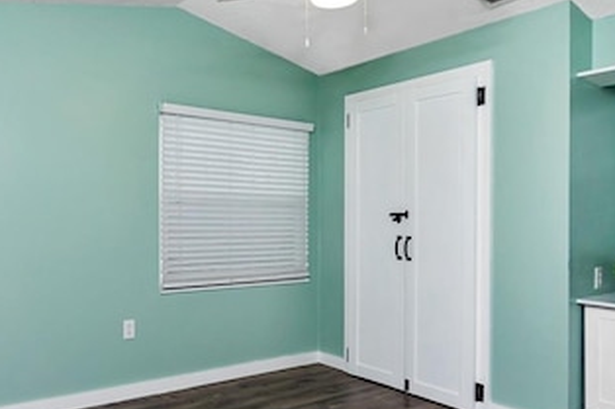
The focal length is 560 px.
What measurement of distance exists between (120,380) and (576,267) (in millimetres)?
2889

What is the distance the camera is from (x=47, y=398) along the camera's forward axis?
326cm

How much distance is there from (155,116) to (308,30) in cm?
126

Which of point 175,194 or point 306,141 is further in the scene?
point 306,141

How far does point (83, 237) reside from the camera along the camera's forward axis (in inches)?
136

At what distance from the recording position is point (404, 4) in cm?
359

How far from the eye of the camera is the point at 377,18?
3.78 metres

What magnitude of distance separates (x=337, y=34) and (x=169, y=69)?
123 cm

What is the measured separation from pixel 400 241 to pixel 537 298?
39.8 inches

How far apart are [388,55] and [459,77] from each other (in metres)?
0.65

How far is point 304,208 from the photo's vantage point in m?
4.74

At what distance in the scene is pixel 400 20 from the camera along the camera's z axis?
3.77 m

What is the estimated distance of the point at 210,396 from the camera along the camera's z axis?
3750 millimetres

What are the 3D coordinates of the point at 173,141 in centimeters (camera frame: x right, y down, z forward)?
(-97, -44, 390)

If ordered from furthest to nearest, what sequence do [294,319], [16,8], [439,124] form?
[294,319] → [439,124] → [16,8]

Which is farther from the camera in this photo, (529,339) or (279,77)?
(279,77)

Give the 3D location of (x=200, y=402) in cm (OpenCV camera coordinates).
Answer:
(-72, 132, 362)

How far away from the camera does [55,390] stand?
3.30 m

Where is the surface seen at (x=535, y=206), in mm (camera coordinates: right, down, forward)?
(1304, 19, 3459)

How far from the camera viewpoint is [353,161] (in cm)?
449

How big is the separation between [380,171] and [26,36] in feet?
8.49

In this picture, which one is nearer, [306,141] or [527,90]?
[527,90]

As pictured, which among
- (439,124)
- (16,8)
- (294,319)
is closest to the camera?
(16,8)
